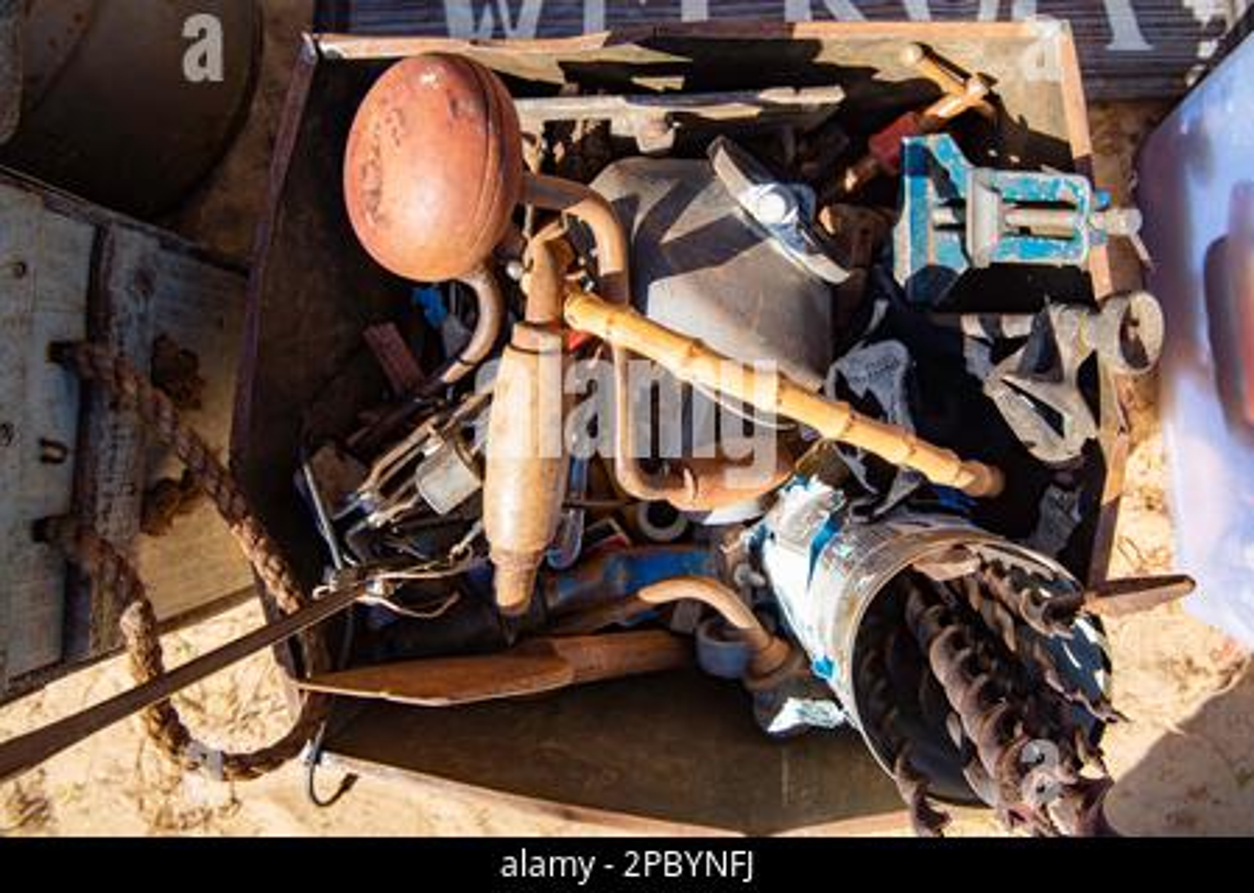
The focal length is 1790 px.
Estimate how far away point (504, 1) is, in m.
1.35
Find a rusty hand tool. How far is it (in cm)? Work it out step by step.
Location: (509, 671)
Opposite edges: (303, 687), (691, 651)
Apparent span = sqrt((691 - 303)^2 + (687 - 651)^2) = 390 px
Actual span ≈ 23.9 cm
Distance from the camera = focal length * actual span / apparent span = 1790 * 23.9 / 390 = 109.7 cm
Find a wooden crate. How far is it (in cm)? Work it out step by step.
Location: (325, 366)
Opposite edges: (518, 793), (685, 32)
Apparent span = sqrt((685 - 518)^2 + (793 - 32)^2) = 779 px
Actual span ≈ 49.5 cm
Distance from the camera = focal length * actual span / apparent span = 1790 * 49.5 / 779 = 113.7 cm
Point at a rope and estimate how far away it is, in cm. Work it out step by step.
Location: (135, 590)
Opposite edges: (107, 350), (258, 774)
Apparent span = sqrt((258 - 107)^2 + (774 - 350)^2) = 450 px
Actual span ≈ 26.7 cm
Distance from the camera = focal length * actual span / apparent span = 1790 * 26.7 / 450 = 106.2 cm
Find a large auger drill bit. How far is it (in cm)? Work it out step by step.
Location: (1006, 726)
Opposite edges: (909, 584), (1079, 833)
Apparent span = sqrt((1079 - 909)^2 + (833 - 584)^2) = 301 px
Actual span ≈ 16.0 cm
Distance from the camera = focal length * actual span / apparent span = 1790 * 16.0 / 301 = 95.1 cm
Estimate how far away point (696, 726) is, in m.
1.18
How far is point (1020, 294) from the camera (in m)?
1.17
